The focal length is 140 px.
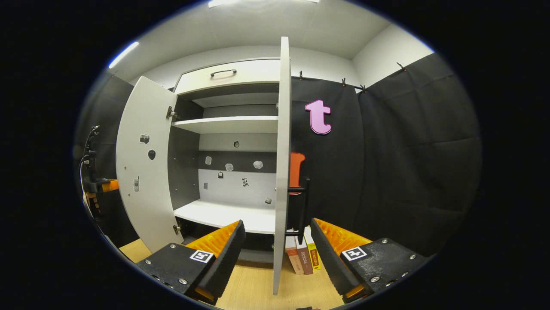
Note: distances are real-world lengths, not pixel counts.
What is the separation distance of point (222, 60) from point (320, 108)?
76.8cm

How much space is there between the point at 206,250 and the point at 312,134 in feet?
1.304

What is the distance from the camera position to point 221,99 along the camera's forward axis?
0.268 m

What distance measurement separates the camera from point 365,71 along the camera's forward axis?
1.764ft

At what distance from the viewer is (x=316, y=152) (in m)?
0.397

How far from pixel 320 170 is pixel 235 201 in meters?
0.258

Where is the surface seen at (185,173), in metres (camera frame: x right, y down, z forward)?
(-0.208, 0.039, 0.267)

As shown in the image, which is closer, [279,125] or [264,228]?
[279,125]

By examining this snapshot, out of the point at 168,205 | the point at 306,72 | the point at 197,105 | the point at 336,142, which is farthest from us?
the point at 306,72

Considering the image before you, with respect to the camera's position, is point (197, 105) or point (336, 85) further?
point (336, 85)

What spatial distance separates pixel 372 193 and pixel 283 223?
0.408 m

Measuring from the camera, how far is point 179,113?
22.4 centimetres

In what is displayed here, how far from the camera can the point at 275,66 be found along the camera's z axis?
192 millimetres

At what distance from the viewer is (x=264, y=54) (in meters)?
0.645

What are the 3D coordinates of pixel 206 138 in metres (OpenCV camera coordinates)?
(-0.184, -0.059, 0.326)

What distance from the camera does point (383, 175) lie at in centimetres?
31.7

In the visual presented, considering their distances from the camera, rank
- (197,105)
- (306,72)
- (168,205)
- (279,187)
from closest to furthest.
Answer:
(279,187) → (168,205) → (197,105) → (306,72)

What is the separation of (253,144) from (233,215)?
189 millimetres

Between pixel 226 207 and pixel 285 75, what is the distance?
314 millimetres

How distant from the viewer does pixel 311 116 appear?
0.395m

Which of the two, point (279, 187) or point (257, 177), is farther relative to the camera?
point (257, 177)

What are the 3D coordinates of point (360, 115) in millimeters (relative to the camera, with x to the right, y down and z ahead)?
(299, -171, 397)

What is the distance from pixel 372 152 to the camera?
0.363 metres
